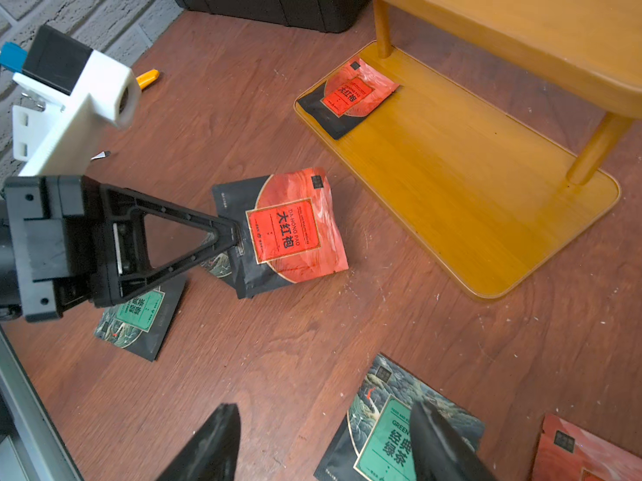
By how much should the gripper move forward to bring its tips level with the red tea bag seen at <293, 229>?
157 mm
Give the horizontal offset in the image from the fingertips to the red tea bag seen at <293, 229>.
left 28 mm
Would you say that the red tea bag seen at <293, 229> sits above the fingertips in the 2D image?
yes
